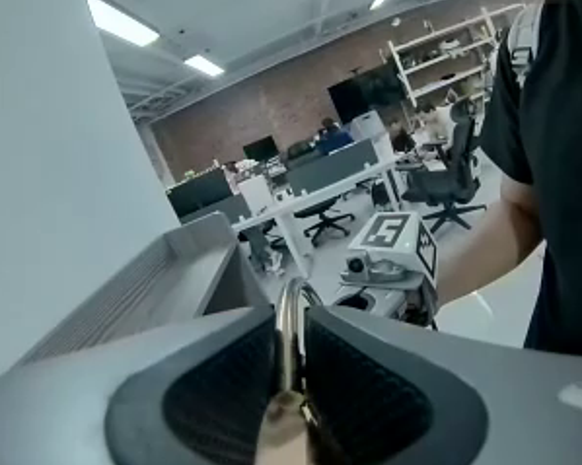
Query: Is the separation between pixel x=475, y=30 and the camera under 2m? Answer yes or no.
Result: No.
Query: distance from pixel x=289, y=41 to pixel x=436, y=41, in m?
Result: 2.40m
Query: As seen in the photo, which lies farther from the camera: pixel x=436, y=41 or pixel x=355, y=129?
Result: Pixel x=436, y=41 lies farther out.
Query: Quick one: depth of pixel x=98, y=191, in m?
Result: About 0.39m.
Query: How far is pixel x=475, y=30 away from pixel x=98, y=191, in m?
Result: 5.55m or so.
